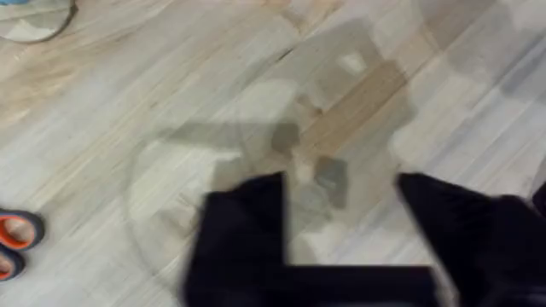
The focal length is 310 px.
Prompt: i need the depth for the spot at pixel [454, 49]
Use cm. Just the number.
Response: 43.6

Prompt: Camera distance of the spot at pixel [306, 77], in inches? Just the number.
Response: 16.0

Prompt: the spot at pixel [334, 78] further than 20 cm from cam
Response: Yes.

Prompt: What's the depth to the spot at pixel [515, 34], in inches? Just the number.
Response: 17.7

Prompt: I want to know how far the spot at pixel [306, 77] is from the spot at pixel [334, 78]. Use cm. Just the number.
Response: 3.8

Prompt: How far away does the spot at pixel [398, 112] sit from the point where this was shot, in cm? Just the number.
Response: 42.1

